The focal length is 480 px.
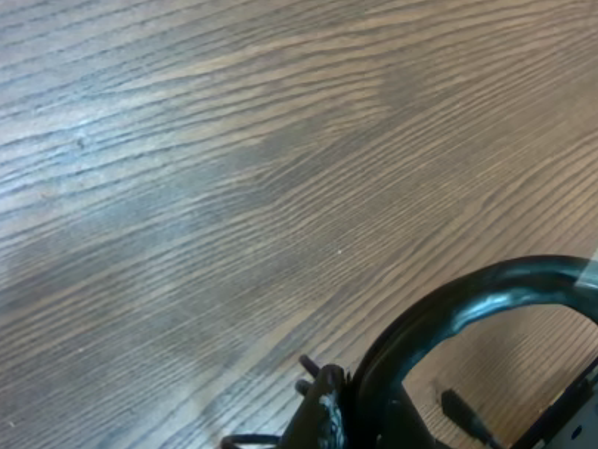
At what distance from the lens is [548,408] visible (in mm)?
402

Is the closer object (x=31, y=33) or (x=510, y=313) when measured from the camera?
(x=31, y=33)

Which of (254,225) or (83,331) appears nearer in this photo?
(83,331)

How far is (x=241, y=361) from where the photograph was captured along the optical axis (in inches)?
11.70

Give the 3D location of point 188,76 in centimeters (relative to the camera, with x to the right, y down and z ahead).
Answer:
(-6.2, -8.5, 28.7)

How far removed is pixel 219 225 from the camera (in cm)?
29.3

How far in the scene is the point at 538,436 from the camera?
373 millimetres

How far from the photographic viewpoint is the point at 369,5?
1.103 ft

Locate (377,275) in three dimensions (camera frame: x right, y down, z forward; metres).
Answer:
(0.056, 0.036, 0.336)

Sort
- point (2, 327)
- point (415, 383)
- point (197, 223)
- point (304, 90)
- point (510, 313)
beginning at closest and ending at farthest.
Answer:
point (2, 327) < point (197, 223) < point (304, 90) < point (415, 383) < point (510, 313)

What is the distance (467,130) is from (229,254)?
21.3 cm

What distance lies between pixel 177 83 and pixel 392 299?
0.20 meters

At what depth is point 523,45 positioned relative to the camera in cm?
39.9

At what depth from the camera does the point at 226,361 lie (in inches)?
11.58

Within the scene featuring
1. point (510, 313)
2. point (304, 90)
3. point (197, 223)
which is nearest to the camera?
point (197, 223)

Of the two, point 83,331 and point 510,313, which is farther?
point 510,313

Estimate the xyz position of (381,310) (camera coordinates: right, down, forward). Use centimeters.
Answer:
(5.9, 6.1, 33.7)

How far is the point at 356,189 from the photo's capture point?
0.33 m

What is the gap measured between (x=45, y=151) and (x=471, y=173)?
289 millimetres

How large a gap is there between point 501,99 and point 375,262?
18.4 cm

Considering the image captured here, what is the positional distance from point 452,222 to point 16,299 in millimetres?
282

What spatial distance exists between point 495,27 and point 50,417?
0.41 metres

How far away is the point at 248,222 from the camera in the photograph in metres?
0.30
